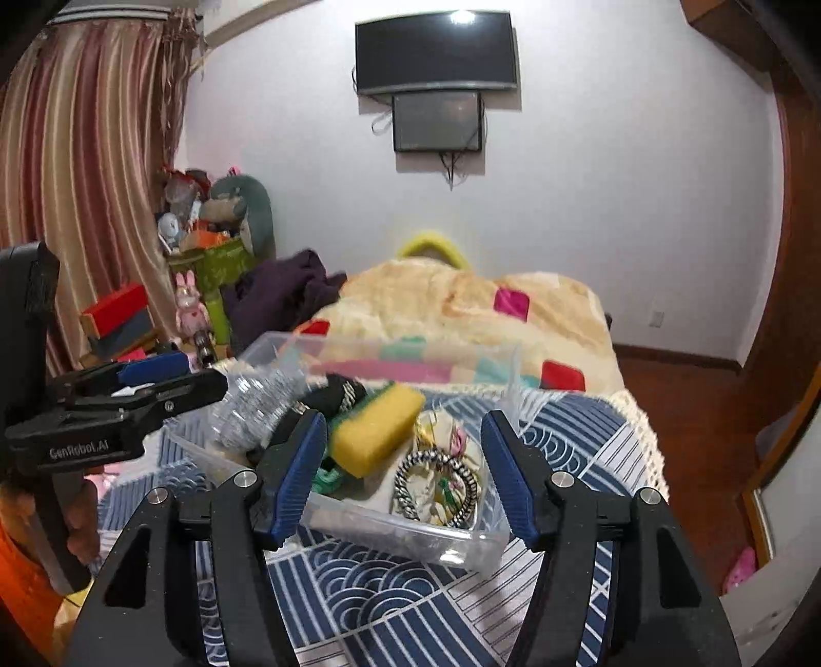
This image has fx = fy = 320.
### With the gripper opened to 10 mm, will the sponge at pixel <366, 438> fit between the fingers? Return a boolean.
false

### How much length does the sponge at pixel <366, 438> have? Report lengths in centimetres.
about 7.1 cm

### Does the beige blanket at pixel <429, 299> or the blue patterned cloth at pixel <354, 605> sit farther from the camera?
the beige blanket

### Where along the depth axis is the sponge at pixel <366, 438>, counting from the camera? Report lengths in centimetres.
about 17.6 cm

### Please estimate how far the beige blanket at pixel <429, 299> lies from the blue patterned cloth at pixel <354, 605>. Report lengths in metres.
about 0.649 m

